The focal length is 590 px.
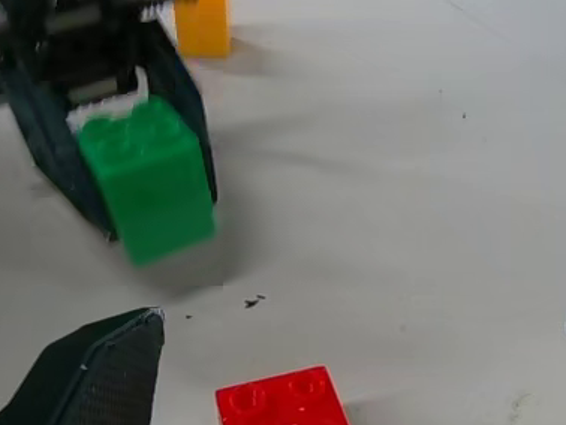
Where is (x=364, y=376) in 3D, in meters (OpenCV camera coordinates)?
(0.027, 0.053, 0.189)

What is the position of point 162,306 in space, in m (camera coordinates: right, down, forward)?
(-0.042, 0.033, 0.211)

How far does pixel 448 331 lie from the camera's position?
0.203m

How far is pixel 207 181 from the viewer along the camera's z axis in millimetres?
189

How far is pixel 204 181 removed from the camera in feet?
0.614

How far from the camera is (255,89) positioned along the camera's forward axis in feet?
1.077

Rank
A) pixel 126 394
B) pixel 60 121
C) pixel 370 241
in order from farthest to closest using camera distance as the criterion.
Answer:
pixel 370 241, pixel 60 121, pixel 126 394

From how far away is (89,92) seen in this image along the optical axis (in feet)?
0.738

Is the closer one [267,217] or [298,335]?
[298,335]

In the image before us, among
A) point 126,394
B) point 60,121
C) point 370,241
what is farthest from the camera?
point 370,241

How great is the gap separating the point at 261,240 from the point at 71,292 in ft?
0.240

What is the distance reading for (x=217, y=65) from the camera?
13.71 inches

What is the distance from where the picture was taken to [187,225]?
193mm

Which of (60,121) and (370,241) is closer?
(60,121)

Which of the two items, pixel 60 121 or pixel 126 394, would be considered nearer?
pixel 126 394

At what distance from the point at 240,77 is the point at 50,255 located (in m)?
0.156

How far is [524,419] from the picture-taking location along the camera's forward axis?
0.172 metres

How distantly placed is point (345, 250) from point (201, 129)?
0.244 feet

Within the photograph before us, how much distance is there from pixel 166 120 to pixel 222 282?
2.54 inches

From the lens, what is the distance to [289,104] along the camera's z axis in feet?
1.042

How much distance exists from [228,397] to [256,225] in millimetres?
106

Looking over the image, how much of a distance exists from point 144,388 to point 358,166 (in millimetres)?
200

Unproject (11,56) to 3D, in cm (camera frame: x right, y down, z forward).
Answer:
(-9.0, -5.2, 20.6)
